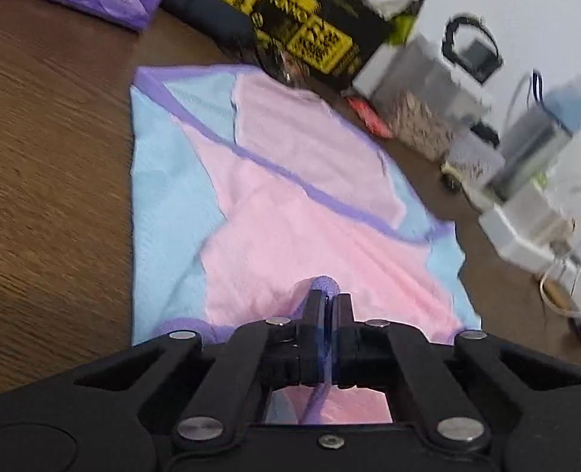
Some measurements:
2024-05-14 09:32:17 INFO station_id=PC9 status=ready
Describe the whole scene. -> A piece of pink and light blue fabric with purple trim lies on a dark brown wood-grain surface. A black gripper reaches in from the bottom, its fingers by the purple edge of the cloth. Behind the cloth are a black item with yellow markings, a small red object and some white and clear containers.
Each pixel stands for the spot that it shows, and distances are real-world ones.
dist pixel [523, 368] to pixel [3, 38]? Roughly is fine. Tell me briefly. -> Close to 31 centimetres.
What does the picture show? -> A black gripper is at the edge of a pink, blue and purple cloth on a brown tabletop with assorted items behind it.
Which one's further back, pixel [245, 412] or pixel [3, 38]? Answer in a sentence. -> Pixel [3, 38] is further away.
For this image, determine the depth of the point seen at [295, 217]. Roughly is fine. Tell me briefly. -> Maybe 27 centimetres.
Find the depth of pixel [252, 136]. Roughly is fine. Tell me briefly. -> Somewhere near 32 centimetres.
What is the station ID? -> The station ID is PC9.
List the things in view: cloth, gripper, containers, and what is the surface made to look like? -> Wood
